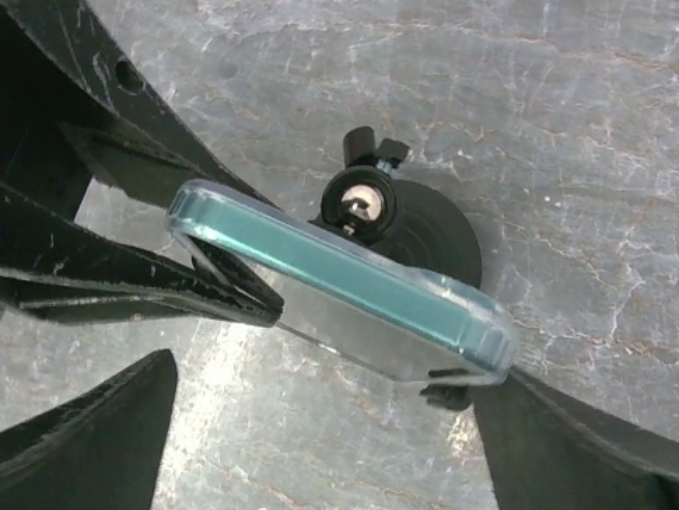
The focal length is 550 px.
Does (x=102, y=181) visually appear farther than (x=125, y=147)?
Yes

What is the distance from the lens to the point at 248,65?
15.16 inches

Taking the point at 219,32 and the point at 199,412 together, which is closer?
the point at 199,412

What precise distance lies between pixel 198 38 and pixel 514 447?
0.367 m

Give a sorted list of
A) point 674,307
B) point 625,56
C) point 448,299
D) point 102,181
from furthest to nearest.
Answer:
point 625,56 > point 674,307 > point 102,181 > point 448,299

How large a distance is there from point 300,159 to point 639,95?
21.4 cm

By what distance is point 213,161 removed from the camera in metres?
0.166

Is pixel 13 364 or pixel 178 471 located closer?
pixel 178 471

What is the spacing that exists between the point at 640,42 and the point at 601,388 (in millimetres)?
213

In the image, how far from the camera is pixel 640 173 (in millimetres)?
335

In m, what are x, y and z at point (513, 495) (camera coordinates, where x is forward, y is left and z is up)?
(0.115, -0.037, -0.052)

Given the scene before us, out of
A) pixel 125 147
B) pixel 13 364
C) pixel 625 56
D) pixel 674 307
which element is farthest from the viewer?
pixel 13 364

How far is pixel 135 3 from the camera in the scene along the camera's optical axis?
1.333 ft

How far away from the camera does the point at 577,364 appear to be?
0.325 m

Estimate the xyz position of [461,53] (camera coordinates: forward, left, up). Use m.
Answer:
(0.362, -0.079, 0.130)

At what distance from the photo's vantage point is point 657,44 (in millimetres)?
344

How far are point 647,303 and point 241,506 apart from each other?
28.1cm

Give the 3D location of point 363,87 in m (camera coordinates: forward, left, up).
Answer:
(0.370, -0.016, 0.110)

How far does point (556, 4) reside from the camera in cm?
35.7

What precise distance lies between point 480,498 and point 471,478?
0.013 meters

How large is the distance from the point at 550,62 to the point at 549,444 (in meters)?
0.314

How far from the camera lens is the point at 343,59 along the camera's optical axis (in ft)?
1.229

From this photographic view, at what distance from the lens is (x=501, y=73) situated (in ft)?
1.170
